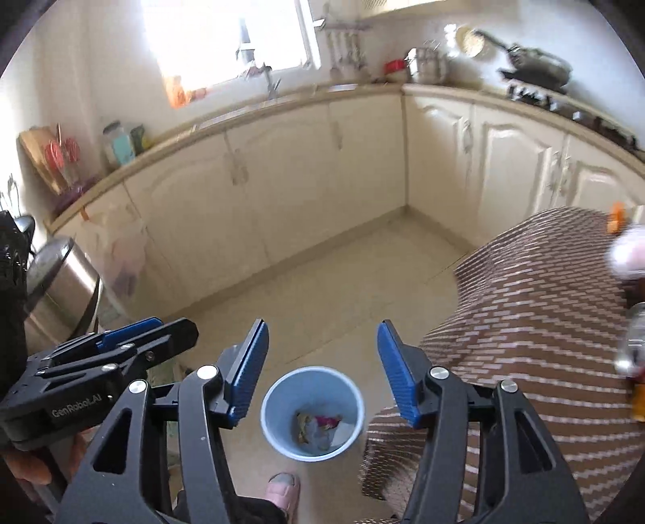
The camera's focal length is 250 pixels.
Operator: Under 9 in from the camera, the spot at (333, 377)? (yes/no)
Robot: no
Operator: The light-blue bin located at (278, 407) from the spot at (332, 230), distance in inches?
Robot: 35.7 in
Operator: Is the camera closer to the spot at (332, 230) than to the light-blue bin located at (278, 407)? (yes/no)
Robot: no
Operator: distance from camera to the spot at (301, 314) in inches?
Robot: 42.1 in
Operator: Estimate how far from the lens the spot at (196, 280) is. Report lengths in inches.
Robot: 41.4 in
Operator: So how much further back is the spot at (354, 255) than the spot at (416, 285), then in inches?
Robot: 8.6 in
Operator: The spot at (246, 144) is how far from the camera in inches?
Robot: 33.1 in
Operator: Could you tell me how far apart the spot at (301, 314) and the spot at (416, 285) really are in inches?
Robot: 20.9 in
